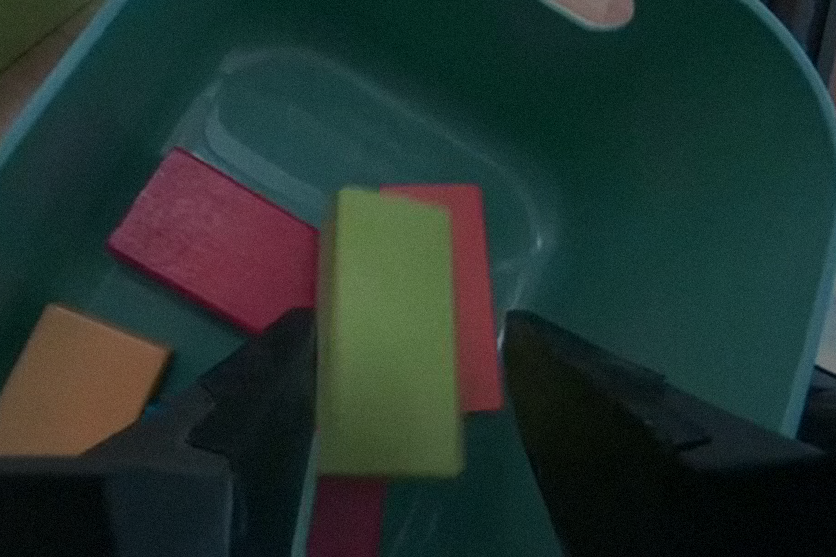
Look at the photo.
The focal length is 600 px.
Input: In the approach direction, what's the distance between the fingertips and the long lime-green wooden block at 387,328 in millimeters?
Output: 8mm.
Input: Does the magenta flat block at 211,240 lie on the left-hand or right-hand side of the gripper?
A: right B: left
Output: B
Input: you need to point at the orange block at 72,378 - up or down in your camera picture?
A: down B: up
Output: A
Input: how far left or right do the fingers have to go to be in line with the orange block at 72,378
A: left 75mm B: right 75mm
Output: A
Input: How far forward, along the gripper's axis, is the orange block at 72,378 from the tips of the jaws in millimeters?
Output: 17mm.
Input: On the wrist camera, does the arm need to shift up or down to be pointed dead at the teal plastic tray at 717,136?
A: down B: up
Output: B
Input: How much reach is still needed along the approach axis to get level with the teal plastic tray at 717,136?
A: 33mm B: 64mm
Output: A
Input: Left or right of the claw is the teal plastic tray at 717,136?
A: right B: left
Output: A
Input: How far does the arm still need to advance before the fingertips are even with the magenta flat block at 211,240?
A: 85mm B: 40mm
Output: B
